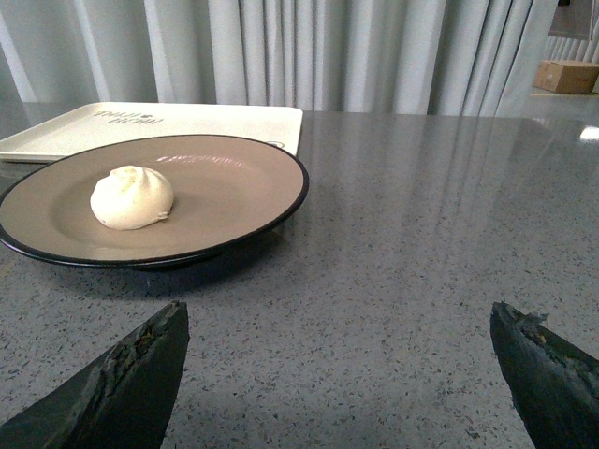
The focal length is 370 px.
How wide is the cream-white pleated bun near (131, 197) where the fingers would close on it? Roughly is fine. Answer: Approximately 57 mm.
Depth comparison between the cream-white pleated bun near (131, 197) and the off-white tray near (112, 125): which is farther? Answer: The off-white tray.
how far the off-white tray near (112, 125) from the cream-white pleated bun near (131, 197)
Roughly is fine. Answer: Approximately 408 mm.
